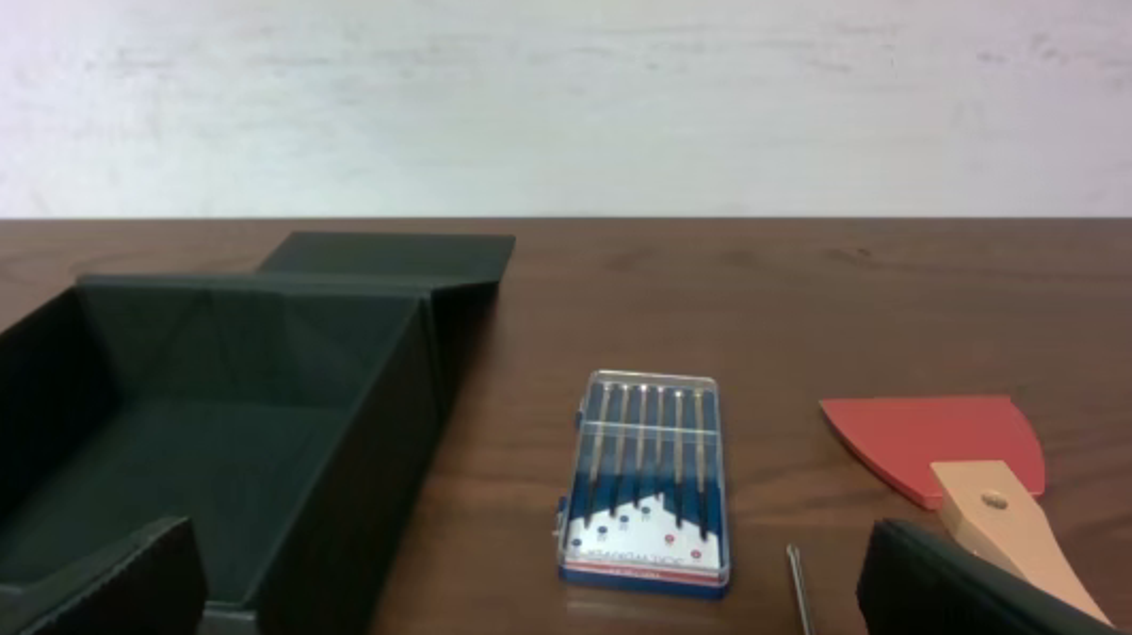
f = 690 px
What's the actual width across the screwdriver-bit case at [644, 506]? (in centimeters) Answer in a sentence.
I'd estimate 6.9 centimetres.
Tell me the distance from the viewpoint to the screwdriver-bit case at [644, 506]. (in centimeters) Tell me briefly.
31.3 centimetres.
